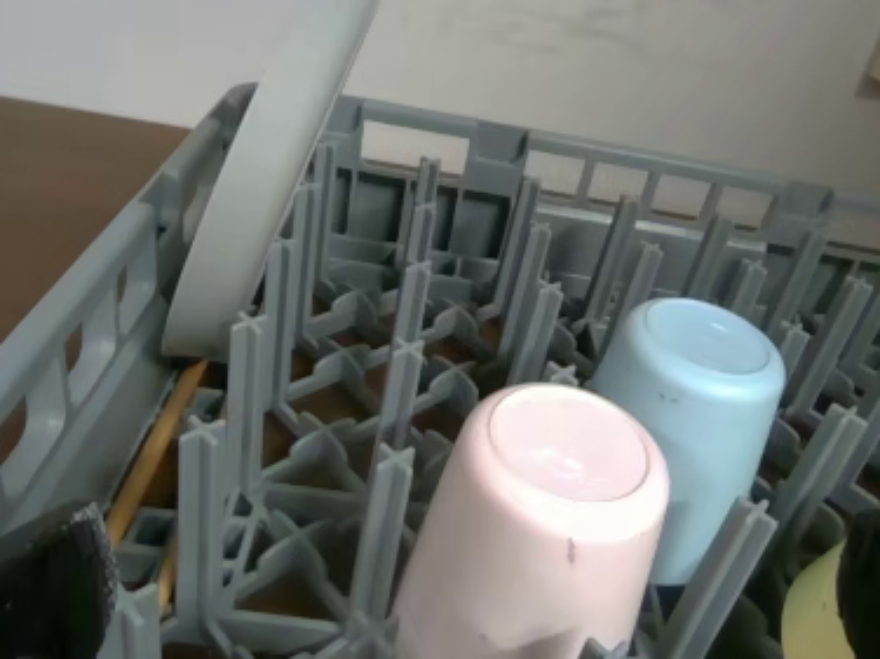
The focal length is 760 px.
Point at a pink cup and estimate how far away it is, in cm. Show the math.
Position in the image: (529, 568)
Edges: (426, 516), (644, 589)
Span in pixels = sqrt((644 - 426)^2 + (589 - 516)^2) = 230 px
True span: about 6.1 cm
Distance from the camera = focal length * true span / span in pixels = 760 * 6.1 / 230 = 20.2 cm
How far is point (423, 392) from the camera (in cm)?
35.2
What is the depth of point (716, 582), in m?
0.230
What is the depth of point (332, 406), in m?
0.340
